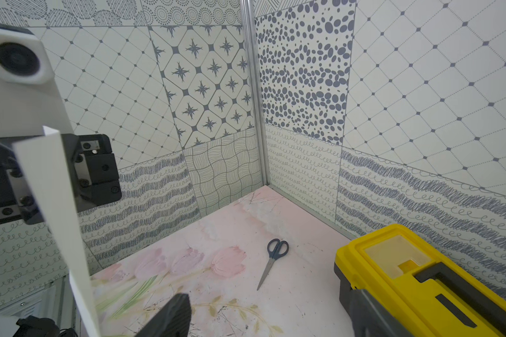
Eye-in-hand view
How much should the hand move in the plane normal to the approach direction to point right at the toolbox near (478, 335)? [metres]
It's 0.276m right and 0.205m down.

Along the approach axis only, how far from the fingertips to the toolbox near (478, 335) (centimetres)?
Roughly 10.3cm.

